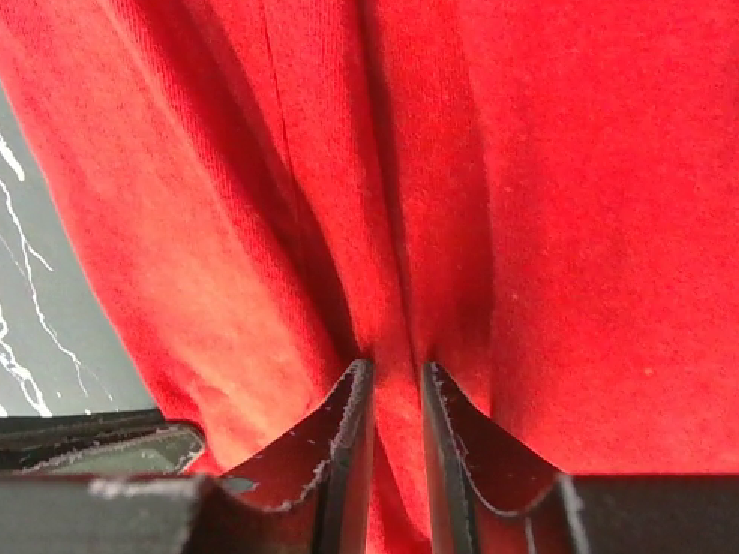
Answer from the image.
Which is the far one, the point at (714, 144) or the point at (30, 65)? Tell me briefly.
The point at (30, 65), by depth.
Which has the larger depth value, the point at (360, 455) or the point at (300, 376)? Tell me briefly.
The point at (300, 376) is the farther one.
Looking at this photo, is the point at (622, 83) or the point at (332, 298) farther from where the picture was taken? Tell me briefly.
I think the point at (332, 298).
